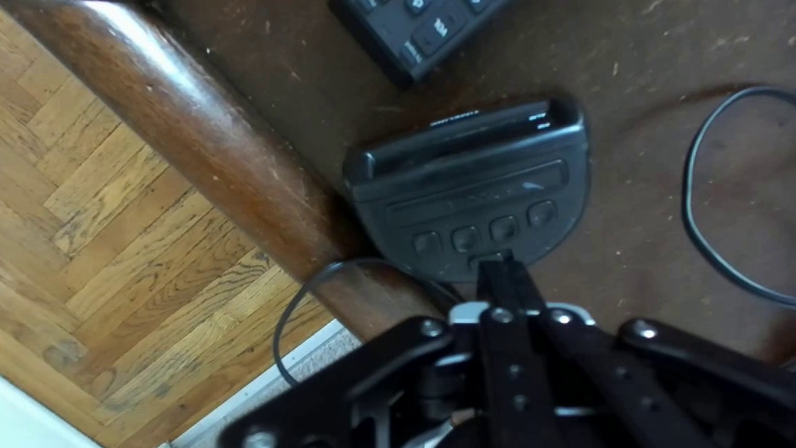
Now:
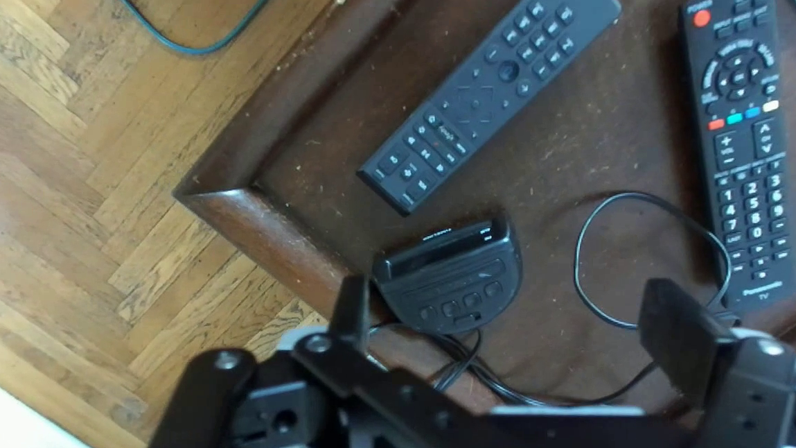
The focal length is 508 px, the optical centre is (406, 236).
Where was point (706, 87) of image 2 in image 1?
out of view
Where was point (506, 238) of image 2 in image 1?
[576, 126]
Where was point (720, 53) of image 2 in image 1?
out of view
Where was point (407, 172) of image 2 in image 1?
[417, 0]
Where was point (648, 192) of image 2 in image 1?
out of view
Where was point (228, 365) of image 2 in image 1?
on the gripper
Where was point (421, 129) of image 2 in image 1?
out of view
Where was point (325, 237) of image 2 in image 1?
[270, 115]
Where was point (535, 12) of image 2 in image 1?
out of view
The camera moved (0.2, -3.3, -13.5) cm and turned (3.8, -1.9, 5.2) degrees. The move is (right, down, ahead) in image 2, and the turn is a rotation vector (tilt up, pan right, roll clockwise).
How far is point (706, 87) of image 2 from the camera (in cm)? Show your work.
Same point in image 1: out of view, so can't triangulate
Depth by eye ≈ 29.7 cm
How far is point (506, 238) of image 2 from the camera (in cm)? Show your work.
Same point in image 1: (576, 126)
Lens distortion: small
With the camera's turn undone = (576, 126) rotated by (-3.8, 1.9, -5.2) degrees = (583, 144)
Parallax in y = 144 - 238 = -94 px
Pixels from centre = 144 - 236 = -92 px
Depth = (focal length * move down - pixels from centre * move ahead) / parallax = (508 * (-3.3) - (-92) * (-13.5)) / (-94) = (-1676.4 - 1242) / (-94) = -2918.4 / (-94) = 31.0 cm
